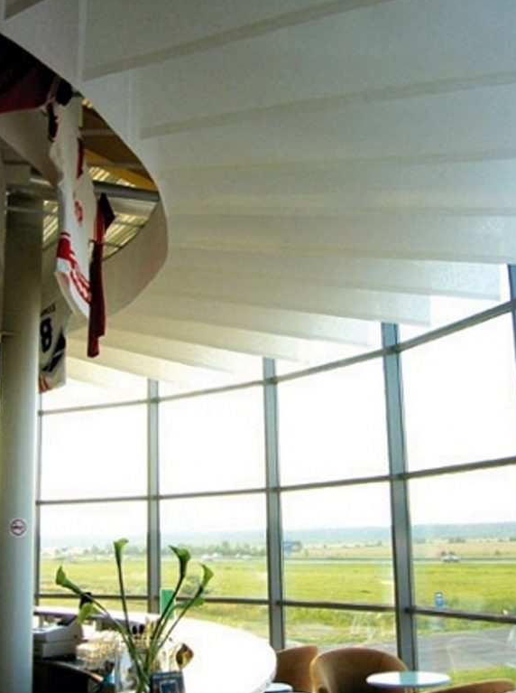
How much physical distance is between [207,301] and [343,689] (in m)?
3.28

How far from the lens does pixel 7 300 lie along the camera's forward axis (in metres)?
6.38

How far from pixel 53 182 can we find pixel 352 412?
4864 millimetres

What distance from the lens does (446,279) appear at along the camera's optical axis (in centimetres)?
709

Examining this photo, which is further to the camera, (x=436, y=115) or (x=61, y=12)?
(x=436, y=115)

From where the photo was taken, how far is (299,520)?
9.80 meters

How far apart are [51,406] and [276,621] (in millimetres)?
4426

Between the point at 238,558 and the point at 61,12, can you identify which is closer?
the point at 61,12

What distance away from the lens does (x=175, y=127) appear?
447 cm

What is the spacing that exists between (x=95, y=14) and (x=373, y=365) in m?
5.83

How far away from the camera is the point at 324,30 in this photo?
405 cm

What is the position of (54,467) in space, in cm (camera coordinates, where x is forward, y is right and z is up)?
(1206, -268, -159)

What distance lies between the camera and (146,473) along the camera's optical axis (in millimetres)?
11190

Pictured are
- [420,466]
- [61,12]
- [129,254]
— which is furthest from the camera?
[420,466]

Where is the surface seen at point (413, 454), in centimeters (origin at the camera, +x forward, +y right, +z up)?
(841, 143, -99)

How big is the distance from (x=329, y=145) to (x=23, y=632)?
356 centimetres

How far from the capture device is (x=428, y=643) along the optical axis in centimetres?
817

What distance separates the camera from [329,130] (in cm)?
478

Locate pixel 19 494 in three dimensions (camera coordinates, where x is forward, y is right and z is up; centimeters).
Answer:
(603, -157, -98)

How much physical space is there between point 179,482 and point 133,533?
0.99 m

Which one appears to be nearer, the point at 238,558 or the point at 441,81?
the point at 441,81

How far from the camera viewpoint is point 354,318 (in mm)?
7759

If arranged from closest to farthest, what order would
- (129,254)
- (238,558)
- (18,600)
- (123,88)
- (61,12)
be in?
(61,12), (123,88), (18,600), (129,254), (238,558)
